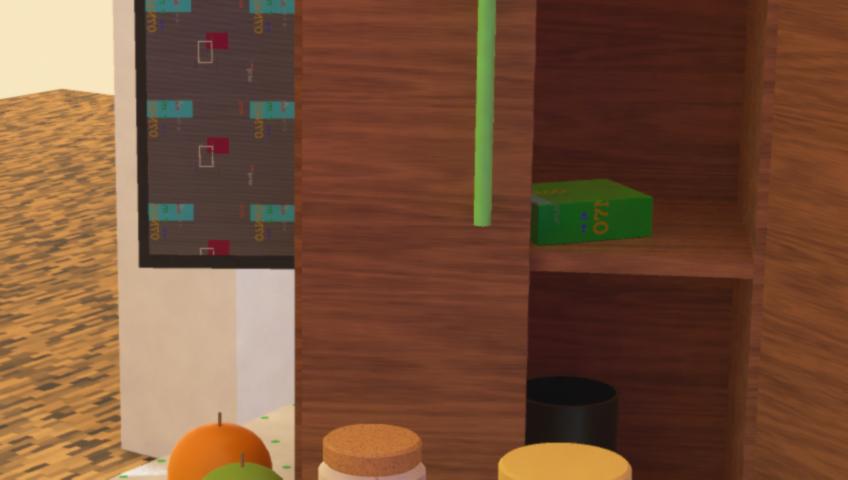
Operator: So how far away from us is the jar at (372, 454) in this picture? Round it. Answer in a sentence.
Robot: I'd estimate 121 centimeters.
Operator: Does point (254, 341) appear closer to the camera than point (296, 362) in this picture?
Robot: no
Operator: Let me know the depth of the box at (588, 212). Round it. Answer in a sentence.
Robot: I'd say 134 centimeters.
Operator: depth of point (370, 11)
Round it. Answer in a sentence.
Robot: The camera is 127 centimeters from point (370, 11).
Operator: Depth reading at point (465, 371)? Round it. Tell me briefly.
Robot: 132 centimeters.
